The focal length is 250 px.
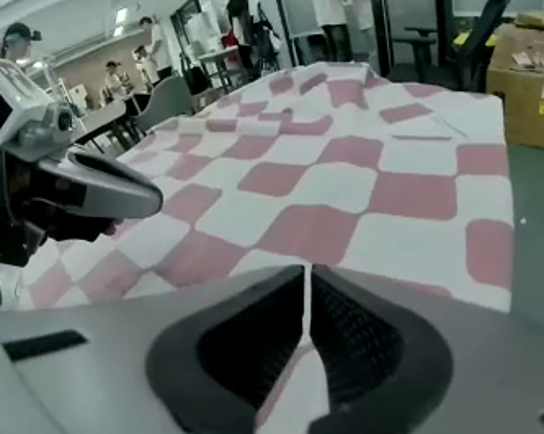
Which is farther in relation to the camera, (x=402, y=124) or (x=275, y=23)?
(x=275, y=23)

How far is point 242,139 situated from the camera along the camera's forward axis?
433 millimetres

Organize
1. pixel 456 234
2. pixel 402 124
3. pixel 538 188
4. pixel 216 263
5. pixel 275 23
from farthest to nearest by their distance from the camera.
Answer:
pixel 275 23 → pixel 538 188 → pixel 402 124 → pixel 216 263 → pixel 456 234

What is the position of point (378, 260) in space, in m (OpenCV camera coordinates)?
(0.087, 0.039, 0.200)

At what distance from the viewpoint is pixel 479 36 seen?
78.9cm

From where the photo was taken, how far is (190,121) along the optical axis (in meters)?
0.510

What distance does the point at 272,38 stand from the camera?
304.6 centimetres

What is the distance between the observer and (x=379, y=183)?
25.7cm

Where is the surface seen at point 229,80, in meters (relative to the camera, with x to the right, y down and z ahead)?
(-0.787, -2.257, 3.763)

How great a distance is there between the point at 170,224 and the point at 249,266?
0.139 m

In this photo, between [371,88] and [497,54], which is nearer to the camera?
[371,88]

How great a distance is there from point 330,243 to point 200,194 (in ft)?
0.665

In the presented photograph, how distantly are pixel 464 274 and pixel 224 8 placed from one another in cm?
526.1

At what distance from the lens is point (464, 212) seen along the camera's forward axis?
19.4 cm

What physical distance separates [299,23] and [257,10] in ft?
2.386

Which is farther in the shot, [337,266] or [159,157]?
[159,157]

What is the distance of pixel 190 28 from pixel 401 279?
6419 millimetres

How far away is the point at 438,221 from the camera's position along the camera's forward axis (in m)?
0.200

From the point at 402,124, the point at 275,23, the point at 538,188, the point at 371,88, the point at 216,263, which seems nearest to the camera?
the point at 216,263

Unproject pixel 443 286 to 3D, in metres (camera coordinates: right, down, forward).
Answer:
(0.125, 0.059, 0.164)

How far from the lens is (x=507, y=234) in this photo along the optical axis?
0.536ft

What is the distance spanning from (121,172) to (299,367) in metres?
0.218

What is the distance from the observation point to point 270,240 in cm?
25.4
